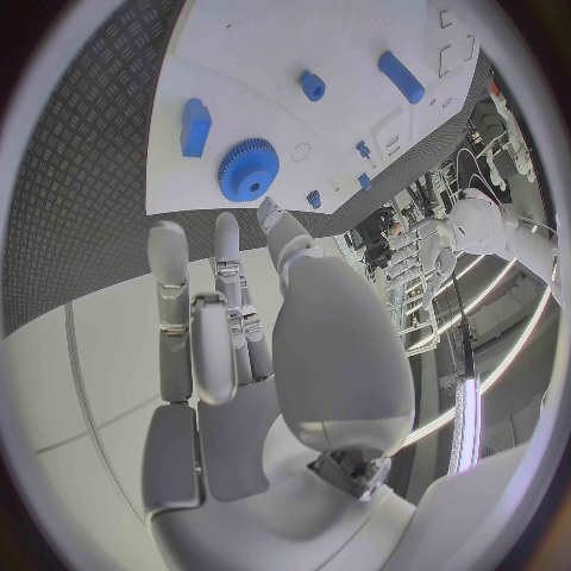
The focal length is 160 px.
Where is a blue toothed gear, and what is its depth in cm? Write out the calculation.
Position in the image: (249, 169)
Opposite edges: (228, 199), (267, 142)
Span in the image = √((267 - 228)² + (199 - 142)²) = 69 px
True span ≈ 5.7 cm
Depth = focal length · true span / span in the image = 160 · 5.7 / 69 = 13.2 cm
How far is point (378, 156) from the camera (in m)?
0.222
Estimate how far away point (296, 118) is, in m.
0.113
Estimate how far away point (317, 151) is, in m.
0.165
